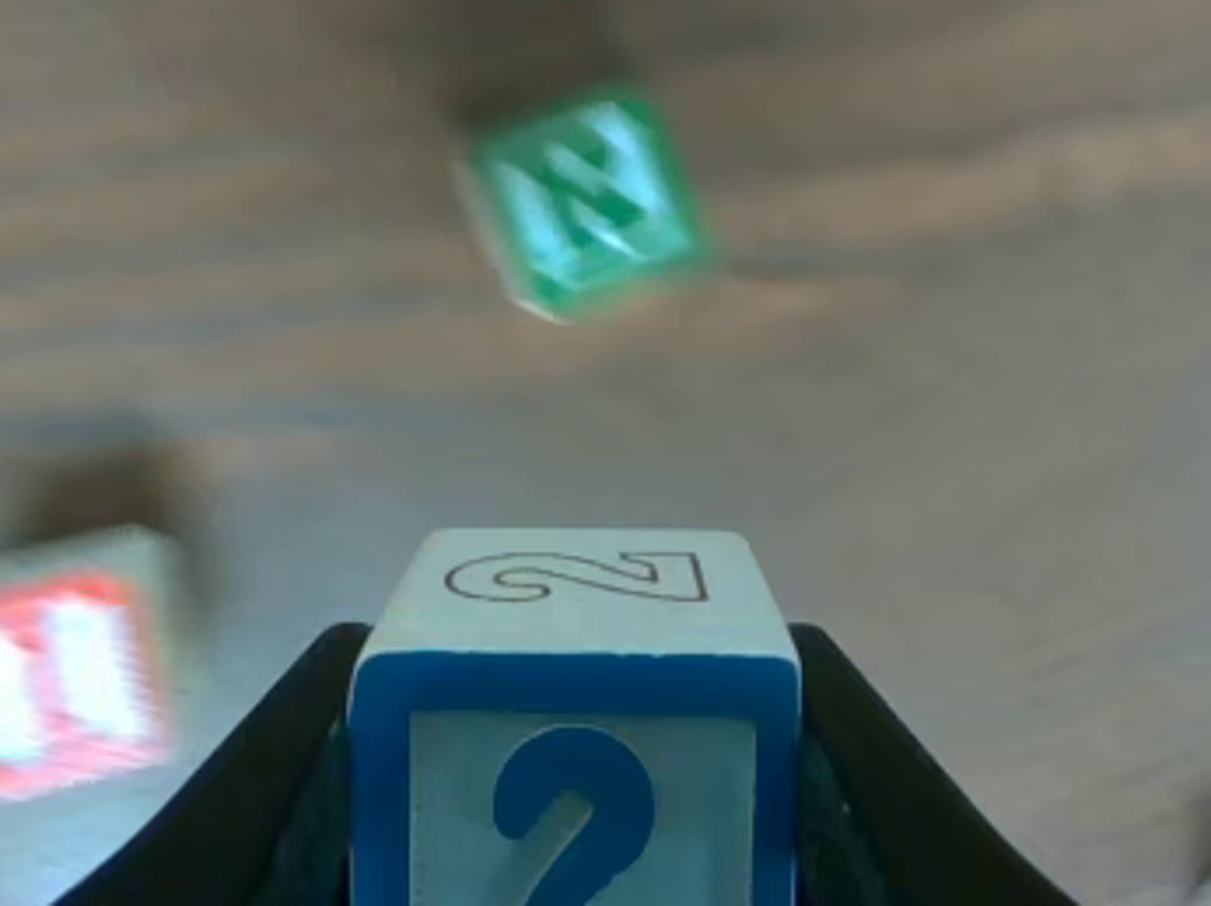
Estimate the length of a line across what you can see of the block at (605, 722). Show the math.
Real span ~ 3.0 cm
Edge pixels: (348, 722), (799, 722)
Apparent span = 799 - 348 = 451 px
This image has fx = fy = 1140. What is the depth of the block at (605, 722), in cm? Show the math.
Depth = focal length * real span / apparent span = 1140 * 3.0 / 451 = 7.6 cm
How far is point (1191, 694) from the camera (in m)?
0.229
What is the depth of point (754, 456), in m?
0.217
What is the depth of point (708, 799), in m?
0.075
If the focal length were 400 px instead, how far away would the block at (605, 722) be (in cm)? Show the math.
Depth = focal length * real span / apparent span = 400 * 3.0 / 451 = 2.7 cm
